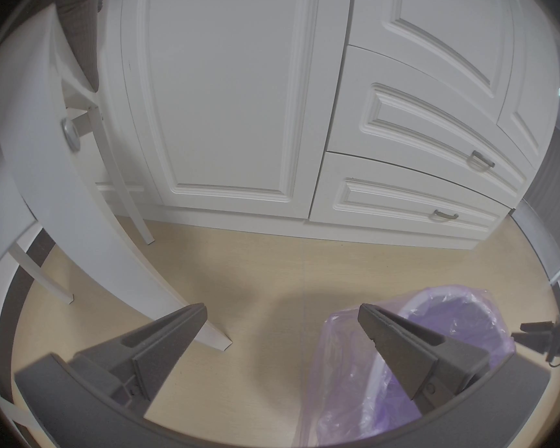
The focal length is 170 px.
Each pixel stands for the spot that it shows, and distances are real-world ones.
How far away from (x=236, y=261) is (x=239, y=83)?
37.7cm

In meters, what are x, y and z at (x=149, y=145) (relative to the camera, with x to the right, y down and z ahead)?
(-0.284, -0.170, 0.289)

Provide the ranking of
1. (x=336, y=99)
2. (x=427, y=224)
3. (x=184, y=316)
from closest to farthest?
(x=184, y=316)
(x=336, y=99)
(x=427, y=224)

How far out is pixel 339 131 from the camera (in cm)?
25.7

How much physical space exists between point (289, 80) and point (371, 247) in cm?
47.2

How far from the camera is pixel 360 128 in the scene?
248 mm

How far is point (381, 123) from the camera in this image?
0.235 metres

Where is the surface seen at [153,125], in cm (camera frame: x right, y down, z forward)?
(-25.4, -19.8, 25.8)

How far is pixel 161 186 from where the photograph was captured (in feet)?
1.202

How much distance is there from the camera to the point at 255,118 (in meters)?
0.255

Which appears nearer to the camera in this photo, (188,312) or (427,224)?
(188,312)

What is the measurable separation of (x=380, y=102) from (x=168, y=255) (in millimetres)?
582

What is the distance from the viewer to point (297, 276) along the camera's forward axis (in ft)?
1.299

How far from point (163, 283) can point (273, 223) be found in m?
0.355

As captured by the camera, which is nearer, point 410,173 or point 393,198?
point 410,173

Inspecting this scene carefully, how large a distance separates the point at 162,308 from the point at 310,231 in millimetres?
399

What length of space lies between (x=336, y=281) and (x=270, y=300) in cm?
16.6

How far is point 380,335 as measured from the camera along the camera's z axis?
6.4cm

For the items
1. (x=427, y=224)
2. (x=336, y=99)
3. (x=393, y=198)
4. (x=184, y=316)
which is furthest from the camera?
(x=427, y=224)

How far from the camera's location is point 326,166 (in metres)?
0.307

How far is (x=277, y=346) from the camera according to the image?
0.928 ft

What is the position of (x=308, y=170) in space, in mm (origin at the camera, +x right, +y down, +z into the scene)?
(55, -105, 319)
